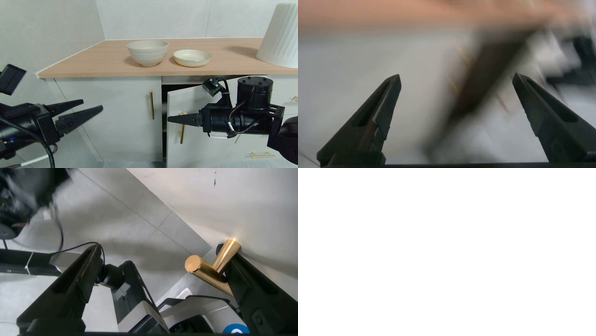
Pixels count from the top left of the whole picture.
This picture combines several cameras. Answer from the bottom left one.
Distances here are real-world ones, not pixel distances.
The Euclidean distance from the spot at pixel <149, 233> to the spot at pixel <97, 234> measures 23 cm.
The distance from the camera to the spot at pixel <132, 201> is 59 cm.
The distance from the spot at pixel <132, 201> to the spot at pixel <142, 190> is 6 cm.
The spot at pixel <123, 183> lies at a distance from the spot at pixel <126, 257> of about 36 cm.
In this photo, of the spot at pixel <149, 233> and the spot at pixel <142, 190>, the more distant one is the spot at pixel <149, 233>.
